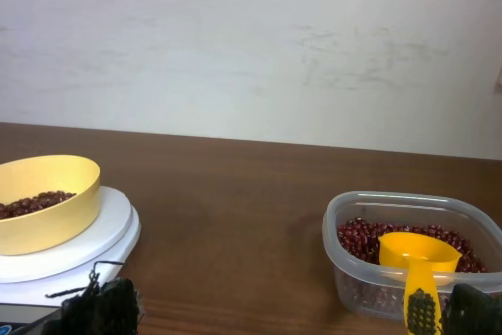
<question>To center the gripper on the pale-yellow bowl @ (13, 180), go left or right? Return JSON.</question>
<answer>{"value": "left"}</answer>
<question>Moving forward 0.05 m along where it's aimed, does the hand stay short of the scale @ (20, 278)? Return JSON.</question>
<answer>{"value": true}</answer>
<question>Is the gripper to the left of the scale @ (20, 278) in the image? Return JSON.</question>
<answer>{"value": false}</answer>
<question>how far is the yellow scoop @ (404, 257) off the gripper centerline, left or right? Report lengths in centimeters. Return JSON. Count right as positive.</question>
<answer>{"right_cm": 8.7}</answer>
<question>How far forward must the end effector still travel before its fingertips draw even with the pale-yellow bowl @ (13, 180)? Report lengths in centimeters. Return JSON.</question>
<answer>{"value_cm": 22.3}</answer>
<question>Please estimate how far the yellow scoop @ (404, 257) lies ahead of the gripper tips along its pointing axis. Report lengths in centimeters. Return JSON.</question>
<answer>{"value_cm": 13.7}</answer>
